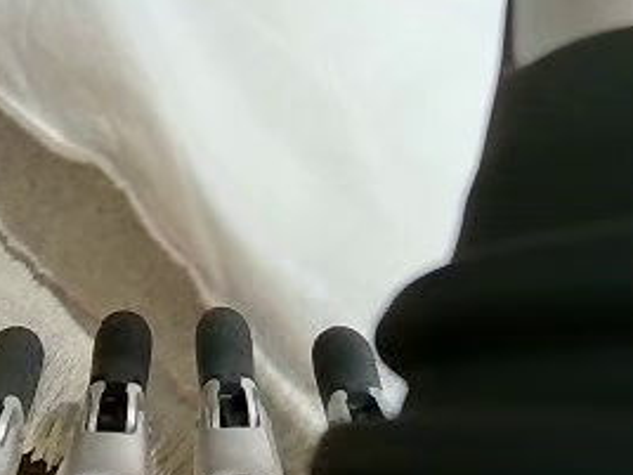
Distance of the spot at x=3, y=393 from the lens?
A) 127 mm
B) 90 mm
A

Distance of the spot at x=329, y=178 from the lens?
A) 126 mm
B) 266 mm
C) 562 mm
B

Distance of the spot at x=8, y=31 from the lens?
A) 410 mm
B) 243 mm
B

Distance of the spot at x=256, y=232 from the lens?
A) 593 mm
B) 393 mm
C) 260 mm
C

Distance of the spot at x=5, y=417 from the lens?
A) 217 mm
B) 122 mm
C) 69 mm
B

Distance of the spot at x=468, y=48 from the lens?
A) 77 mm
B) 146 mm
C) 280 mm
C

